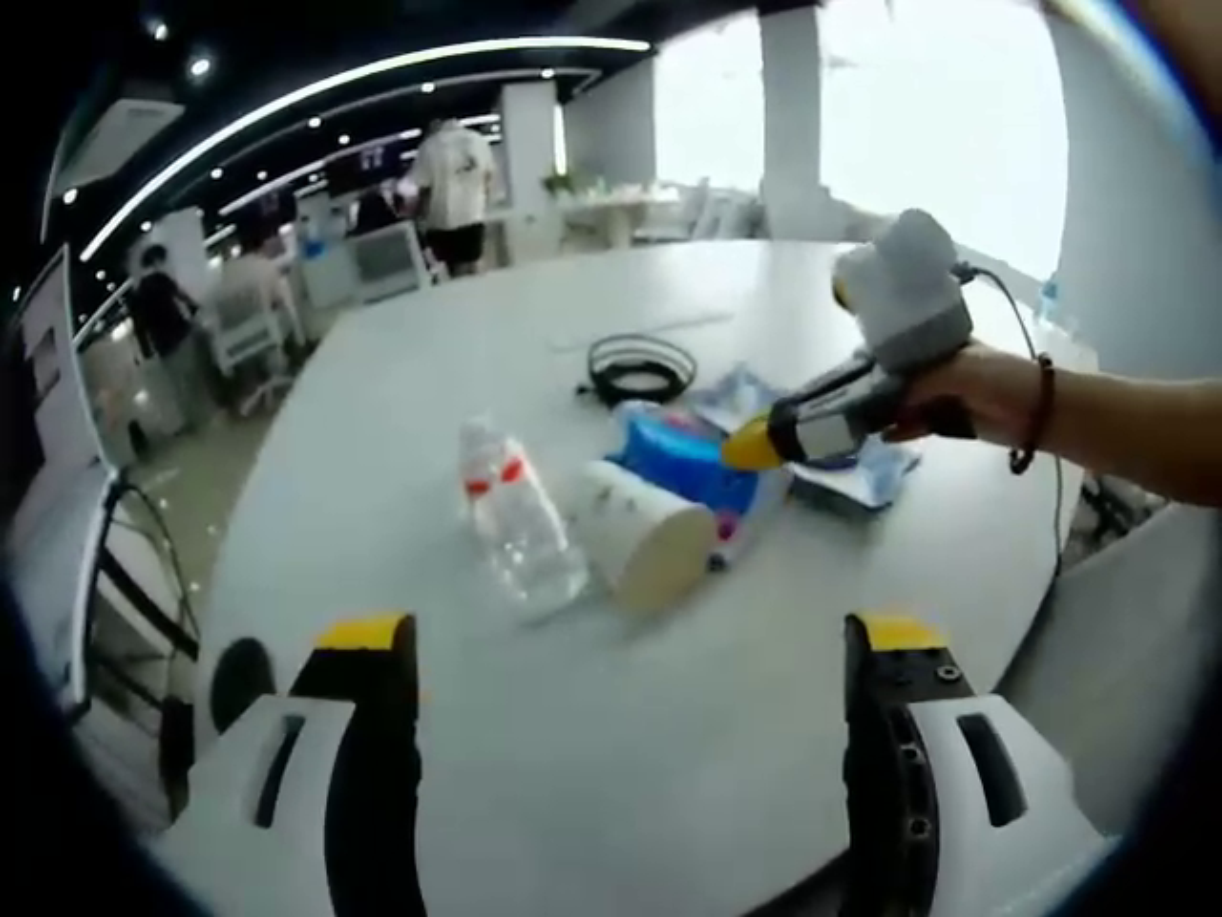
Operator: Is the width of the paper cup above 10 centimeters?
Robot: no
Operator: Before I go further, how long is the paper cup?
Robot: 9.1 centimeters end to end.
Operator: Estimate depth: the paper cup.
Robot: Maybe 19.7 centimeters.
